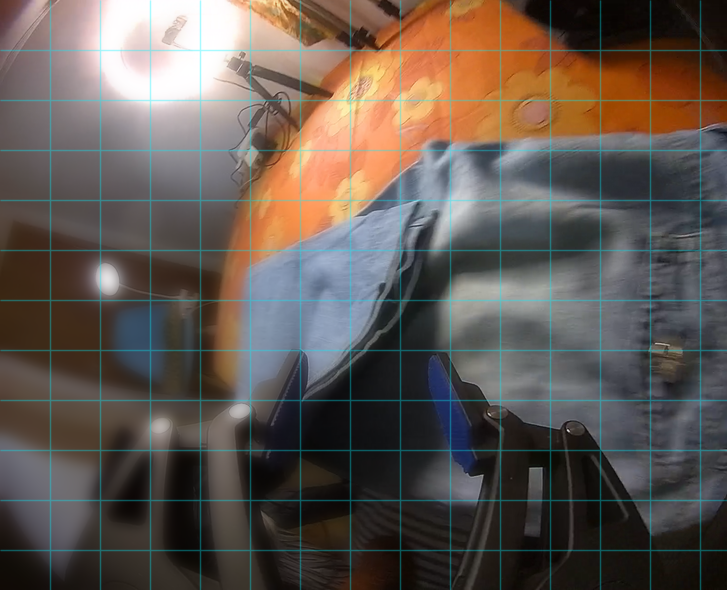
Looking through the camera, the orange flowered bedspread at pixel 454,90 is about 193 mm away.
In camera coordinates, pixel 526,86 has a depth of 139 mm.
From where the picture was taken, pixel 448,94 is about 198 mm away.
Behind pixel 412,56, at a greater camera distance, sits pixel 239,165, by 417 mm.
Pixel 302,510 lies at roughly 339 mm from the camera.
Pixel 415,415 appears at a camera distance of 157 mm.
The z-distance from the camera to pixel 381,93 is 278 mm.
